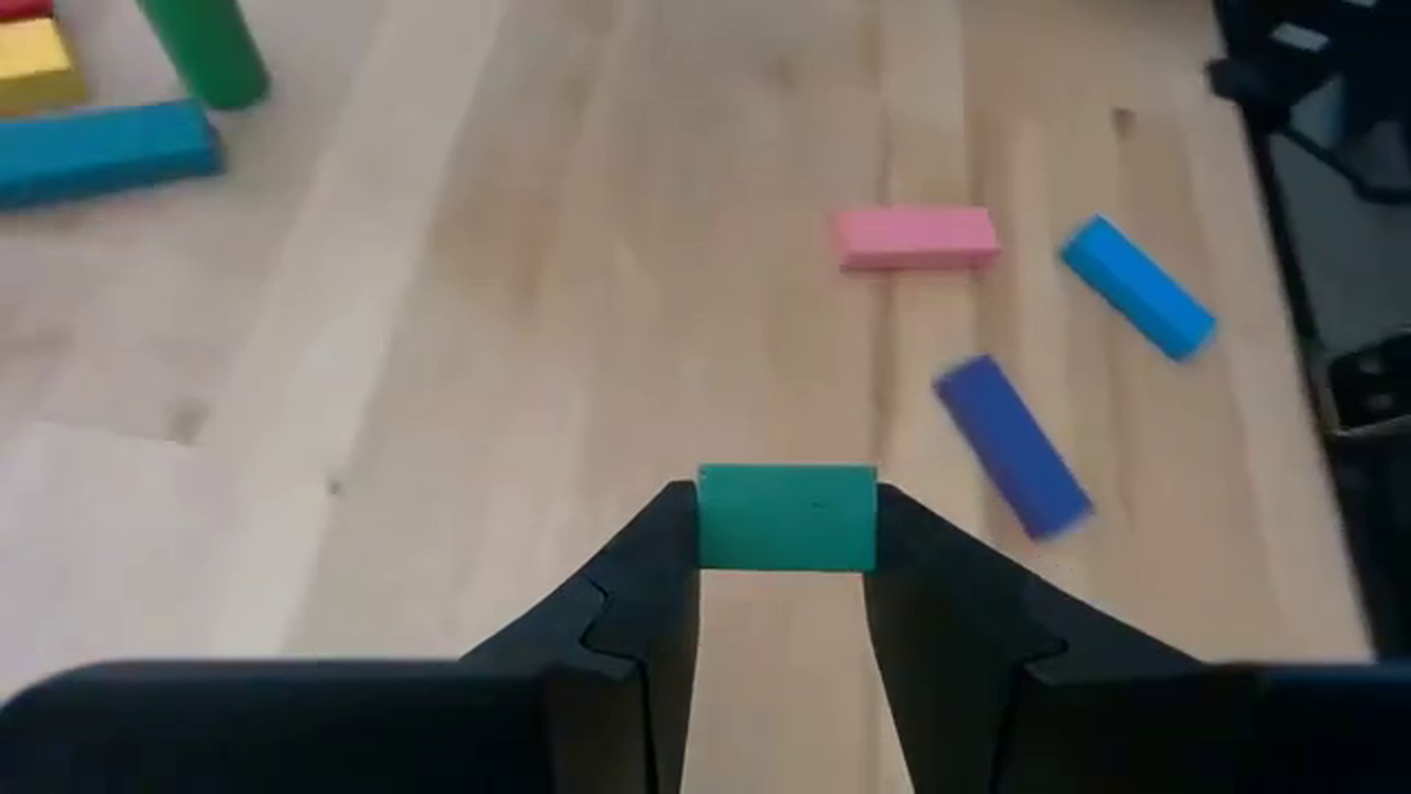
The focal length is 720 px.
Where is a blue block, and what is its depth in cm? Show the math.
Pixel: (1105, 256)
Endpoints: (1078, 234), (1200, 343)
Apparent span = √((1200 − 1078)² + (343 − 234)²) = 164 px
True span ≈ 7.5 cm
Depth = focal length × true span ÷ apparent span = 720 × 7.5 ÷ 164 = 32.9 cm
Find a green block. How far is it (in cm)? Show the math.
Pixel: (785, 514)
Endpoints: (699, 518), (874, 518)
Apparent span = 874 − 699 = 175 px
True span ≈ 2.3 cm
Depth = focal length × true span ÷ apparent span = 720 × 2.3 ÷ 175 = 9.5 cm
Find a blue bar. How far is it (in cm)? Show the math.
Pixel: (76, 155)
Endpoints: (102, 110), (113, 191)
Apparent span = √((113 − 102)² + (191 − 110)²) = 82 px
True span ≈ 2.8 cm
Depth = focal length × true span ÷ apparent span = 720 × 2.8 ÷ 82 = 24.6 cm
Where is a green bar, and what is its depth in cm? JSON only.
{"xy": [203, 31], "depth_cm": 24.7}
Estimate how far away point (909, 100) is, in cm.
36.7
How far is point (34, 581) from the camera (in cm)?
20.5
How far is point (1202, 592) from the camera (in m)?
0.295
